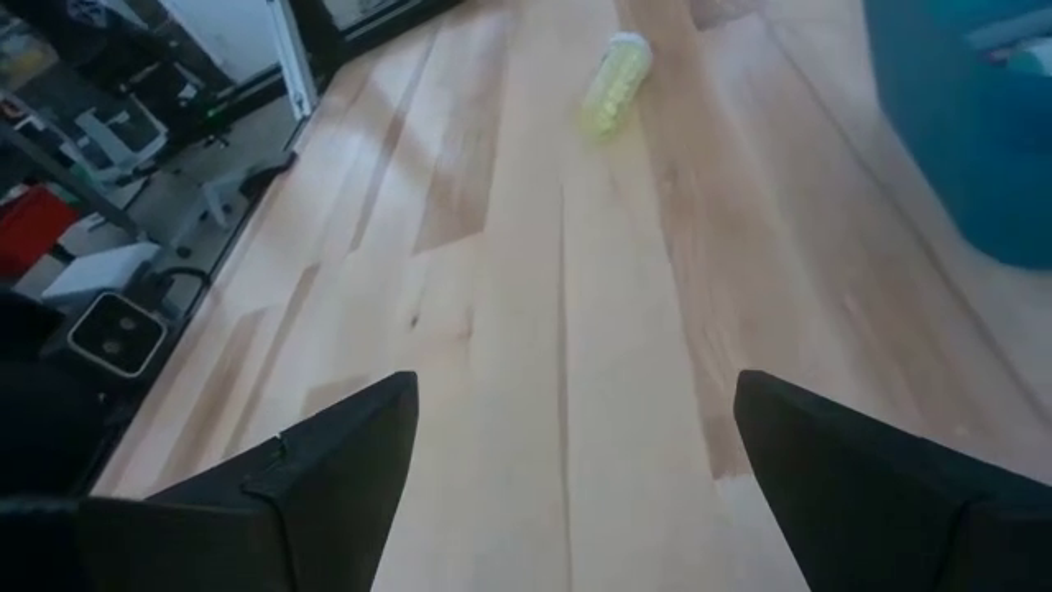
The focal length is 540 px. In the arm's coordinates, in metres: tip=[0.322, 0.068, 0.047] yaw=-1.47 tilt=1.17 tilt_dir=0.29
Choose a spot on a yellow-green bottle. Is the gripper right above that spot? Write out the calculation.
Yellow-green bottle: pixel (630, 56)
Going straight down, the gripper lands at: (656, 511)
Error right in the image ≈ 0.031 m (as if seen from straight overhead; perspective puts the point's pixel left of the landing spot)
Error up in the image ≈ 0.235 m
Image right, in the arm's axes = (cos(yaw), sin(yaw)) = (cos(-1.47), sin(-1.47)) = (0.101, -0.995)
Image up, in the arm's axes = (-sin(yaw), cos(yaw)) = (0.995, 0.101)
Move = error right × image right + error up × image up = 0.031 × (0.101, -0.995) + 0.235 × (0.995, 0.101) = (0.237, -0.007) m
Target = tip + move = (0.322, 0.068) + (0.237, -0.007) = (0.559, 0.061) m
Length of the move = √(0.237² + (-0.007)²) = 0.237 m
Lined up (within 0.02 m)? 0.237 ≥ 0.02, so no
